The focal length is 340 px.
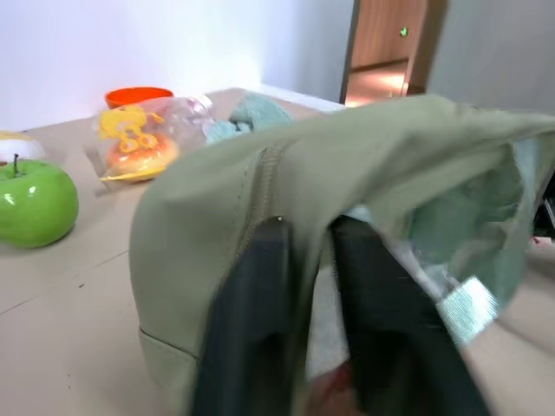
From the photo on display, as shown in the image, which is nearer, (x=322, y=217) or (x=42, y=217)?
(x=322, y=217)

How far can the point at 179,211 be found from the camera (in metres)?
0.117

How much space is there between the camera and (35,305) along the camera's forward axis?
0.247 m

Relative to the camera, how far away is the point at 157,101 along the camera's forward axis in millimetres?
447

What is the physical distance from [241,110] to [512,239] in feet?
1.357

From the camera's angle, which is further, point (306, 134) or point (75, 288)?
point (75, 288)

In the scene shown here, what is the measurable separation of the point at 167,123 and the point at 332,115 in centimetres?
34.6

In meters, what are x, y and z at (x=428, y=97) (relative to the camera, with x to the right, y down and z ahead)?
(0.067, -0.049, 0.149)

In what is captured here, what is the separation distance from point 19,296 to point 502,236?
0.318m

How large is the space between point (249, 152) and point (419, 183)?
0.064m

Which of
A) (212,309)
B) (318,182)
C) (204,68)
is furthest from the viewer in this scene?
(204,68)

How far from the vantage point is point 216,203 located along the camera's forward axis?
0.112 metres

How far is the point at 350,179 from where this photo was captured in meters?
0.094

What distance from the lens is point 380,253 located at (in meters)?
0.071

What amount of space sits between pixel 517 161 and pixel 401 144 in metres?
0.072

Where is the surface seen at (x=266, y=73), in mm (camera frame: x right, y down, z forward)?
(-28, -361, 905)

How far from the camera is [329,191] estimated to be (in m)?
0.092

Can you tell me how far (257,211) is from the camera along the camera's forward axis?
0.108 m

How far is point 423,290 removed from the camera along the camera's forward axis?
0.066 meters

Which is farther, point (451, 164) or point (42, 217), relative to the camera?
point (42, 217)

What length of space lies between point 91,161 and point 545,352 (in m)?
0.522

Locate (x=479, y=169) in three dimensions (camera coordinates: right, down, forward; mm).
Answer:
(83, -16, 139)

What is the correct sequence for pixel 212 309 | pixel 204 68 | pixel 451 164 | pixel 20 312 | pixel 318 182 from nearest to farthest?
pixel 212 309
pixel 318 182
pixel 451 164
pixel 20 312
pixel 204 68
